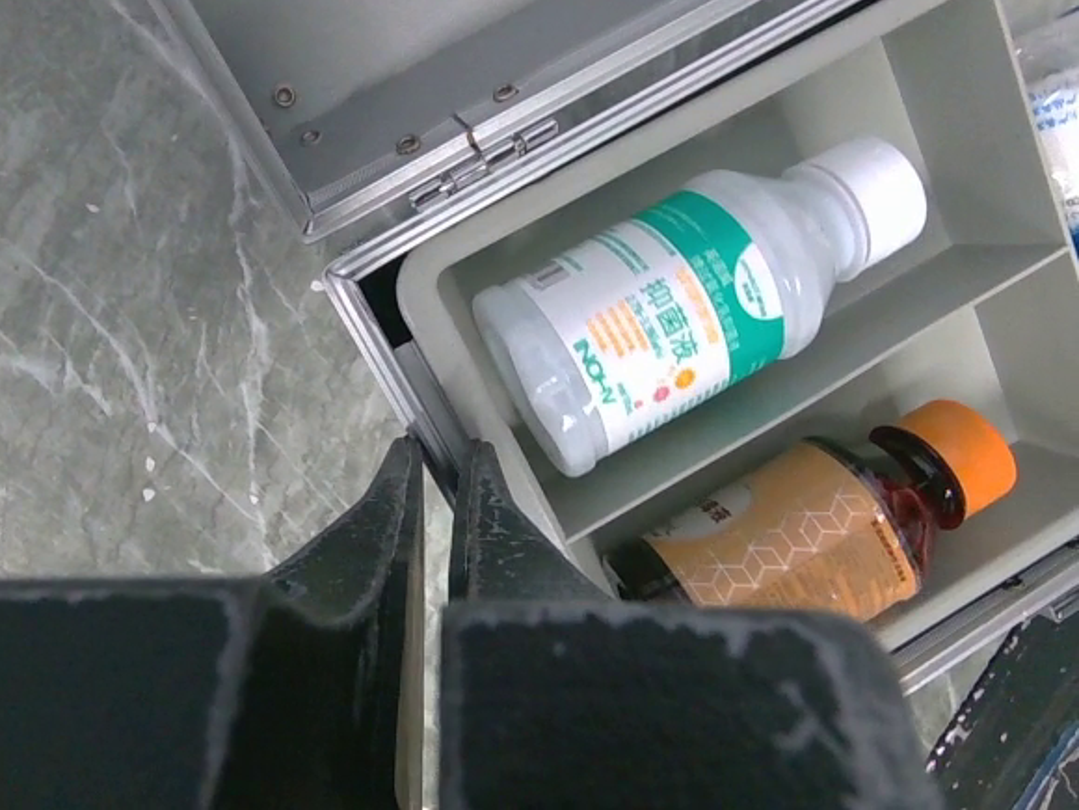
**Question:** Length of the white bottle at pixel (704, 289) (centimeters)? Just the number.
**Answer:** 9.9

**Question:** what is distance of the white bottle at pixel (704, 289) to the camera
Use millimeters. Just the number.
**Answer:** 144

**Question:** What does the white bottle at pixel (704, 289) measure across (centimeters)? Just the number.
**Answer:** 4.1

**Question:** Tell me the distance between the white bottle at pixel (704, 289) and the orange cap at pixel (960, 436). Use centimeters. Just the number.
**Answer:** 9.0

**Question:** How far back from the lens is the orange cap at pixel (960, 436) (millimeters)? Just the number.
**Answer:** 180

